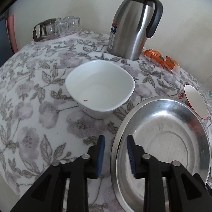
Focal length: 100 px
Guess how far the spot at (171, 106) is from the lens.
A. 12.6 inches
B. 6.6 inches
B
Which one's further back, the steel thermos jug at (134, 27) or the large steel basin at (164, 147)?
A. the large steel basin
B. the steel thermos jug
B
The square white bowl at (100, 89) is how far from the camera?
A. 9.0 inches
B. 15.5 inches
A
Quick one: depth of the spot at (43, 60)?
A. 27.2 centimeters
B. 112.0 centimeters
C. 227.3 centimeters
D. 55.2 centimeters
A
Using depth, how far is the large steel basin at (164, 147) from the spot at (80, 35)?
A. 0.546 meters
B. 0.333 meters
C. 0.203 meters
A
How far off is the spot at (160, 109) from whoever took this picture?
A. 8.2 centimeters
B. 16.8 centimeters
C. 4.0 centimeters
B
